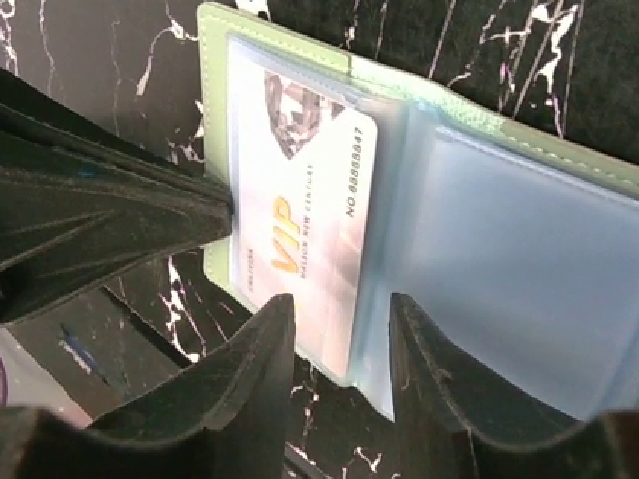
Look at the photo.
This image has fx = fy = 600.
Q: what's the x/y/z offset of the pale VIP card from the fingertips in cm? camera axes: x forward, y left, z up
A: (1.6, 1.0, 4.3)
